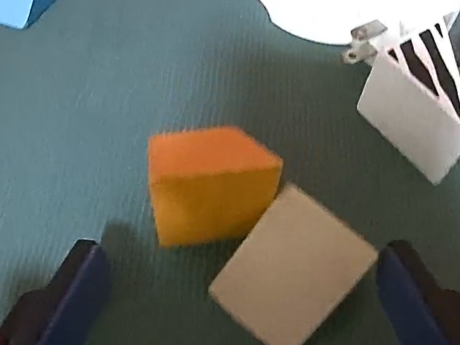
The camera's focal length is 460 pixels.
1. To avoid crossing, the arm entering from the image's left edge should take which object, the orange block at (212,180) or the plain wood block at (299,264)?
the orange block
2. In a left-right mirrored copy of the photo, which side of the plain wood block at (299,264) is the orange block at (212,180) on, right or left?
right
